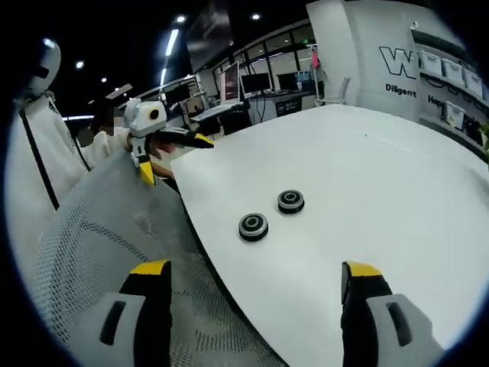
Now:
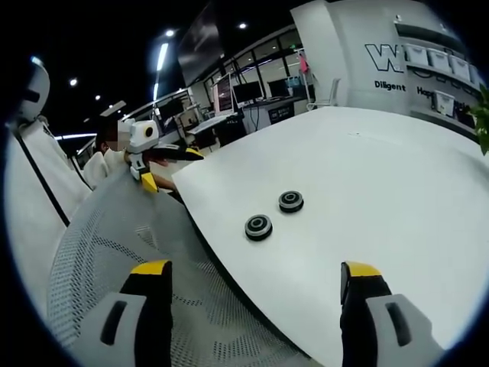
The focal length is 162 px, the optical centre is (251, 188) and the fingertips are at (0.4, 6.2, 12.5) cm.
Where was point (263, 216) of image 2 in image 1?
[259, 215]
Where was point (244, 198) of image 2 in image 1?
[242, 194]
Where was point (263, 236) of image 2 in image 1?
[259, 236]
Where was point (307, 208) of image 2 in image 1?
[307, 208]
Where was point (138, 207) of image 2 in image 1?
[134, 194]
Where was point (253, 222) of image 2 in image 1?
[248, 221]
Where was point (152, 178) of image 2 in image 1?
[150, 167]
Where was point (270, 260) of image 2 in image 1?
[265, 261]
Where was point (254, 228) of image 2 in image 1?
[248, 227]
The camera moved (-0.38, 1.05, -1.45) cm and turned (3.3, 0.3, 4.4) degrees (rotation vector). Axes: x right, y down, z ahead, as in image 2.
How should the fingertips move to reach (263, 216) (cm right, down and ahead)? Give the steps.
Match in image 1: (259, 215)
Lens distortion: small
Without the rotation = (259, 215) rotated by (-3.3, -0.3, -4.4) degrees = (261, 224)
Parallax in y = 224 - 216 = 8 px, too small to triangulate
Depth ≈ 25.4 cm
Right of the camera ≈ 1.8 cm
Down from the camera ≈ 4.6 cm
Offset = (right, down, depth) - fingertips = (1.8, 4.6, 25.4) - (0.4, 6.2, 12.5) = (1.4, -1.6, 12.9) cm
Between the fingers? no
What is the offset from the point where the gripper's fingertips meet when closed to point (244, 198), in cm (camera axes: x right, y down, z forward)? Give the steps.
Match in image 1: (242, 194)
Lens distortion: small
Without the rotation = (242, 194) rotated by (-3.3, -0.3, -4.4) degrees = (242, 204)
Parallax in y = 204 - 198 = 6 px, too small to triangulate
Depth ≈ 34.0 cm
Right of the camera = (x - centre x) * depth / focal length = (244 - 251) * 34.0 / 162 = -1.5 cm
Down from the camera = (y - centre y) * depth / focal length = (198 - 188) * 34.0 / 162 = 2.1 cm
Offset = (right, down, depth) - fingertips = (-1.5, 2.1, 34.0) - (0.4, 6.2, 12.5) = (-1.9, -4.1, 21.5) cm
Between the fingers? no
